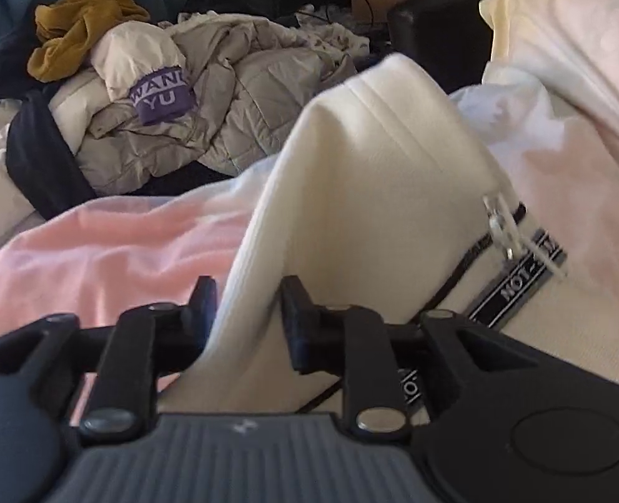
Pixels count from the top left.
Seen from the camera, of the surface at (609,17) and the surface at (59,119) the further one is the surface at (59,119).
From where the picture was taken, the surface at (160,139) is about 73.7 cm away.
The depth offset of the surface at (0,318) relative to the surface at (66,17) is -52.1 cm.
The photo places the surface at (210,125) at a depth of 75.5 cm.
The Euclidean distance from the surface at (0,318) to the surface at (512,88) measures 40.5 cm.
